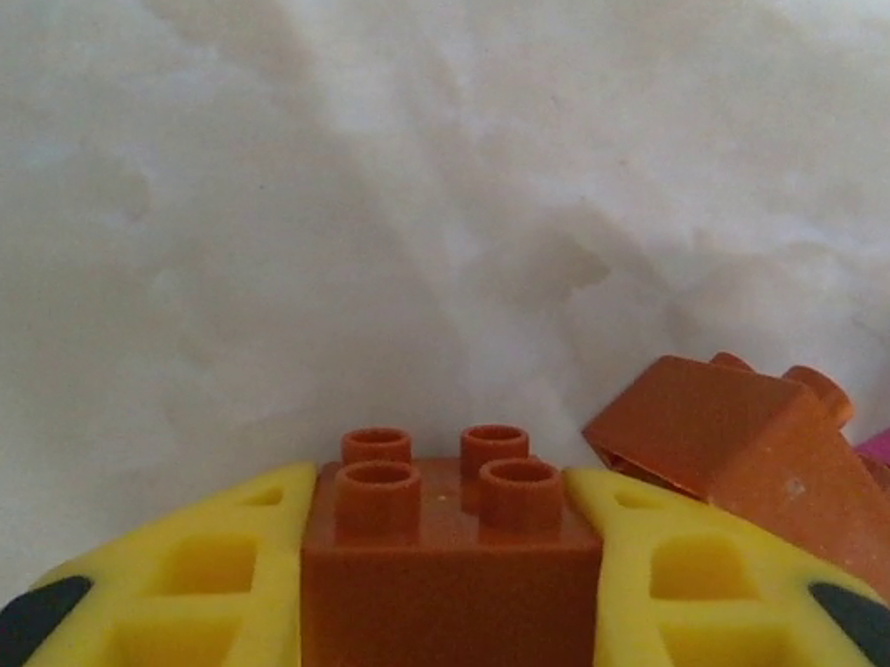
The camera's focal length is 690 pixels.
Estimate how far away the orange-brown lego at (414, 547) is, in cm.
7.0
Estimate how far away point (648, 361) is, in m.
0.11
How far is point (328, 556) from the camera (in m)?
0.07
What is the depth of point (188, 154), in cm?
9.5
